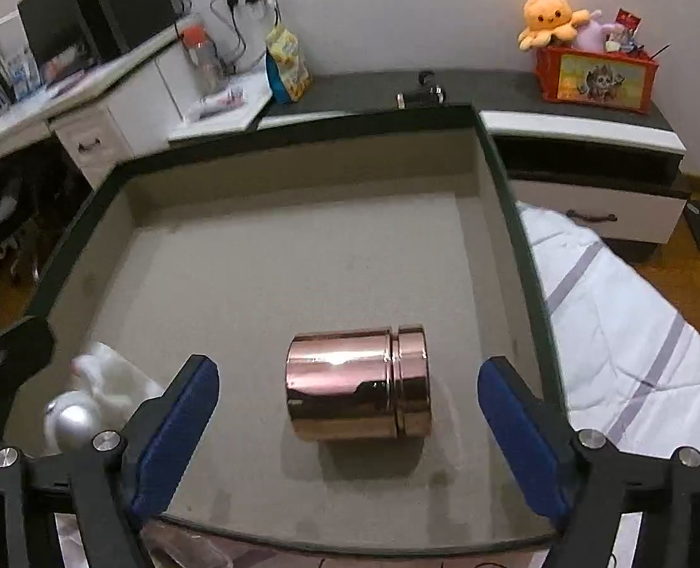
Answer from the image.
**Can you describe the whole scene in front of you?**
A shiny rose-gold cylinder lies on its side in a large, shallow grey-beige tray with a dark rim, with a silvery round object and something white near the left edge. Behind the tray are white and dark furniture, a red box with plush toys and a yellow and blue packet. White fabric with grey stripes is spread out on the right.

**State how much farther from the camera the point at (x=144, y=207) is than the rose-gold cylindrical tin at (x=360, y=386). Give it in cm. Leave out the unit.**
16

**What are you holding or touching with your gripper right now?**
Nothing, the gripper is empty.

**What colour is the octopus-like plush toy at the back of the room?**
The plush toy is orange.

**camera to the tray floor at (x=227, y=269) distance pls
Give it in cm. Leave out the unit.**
24

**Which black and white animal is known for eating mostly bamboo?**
The giant panda.

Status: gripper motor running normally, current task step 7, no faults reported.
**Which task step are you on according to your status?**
Step 7.

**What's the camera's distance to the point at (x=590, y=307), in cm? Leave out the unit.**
17

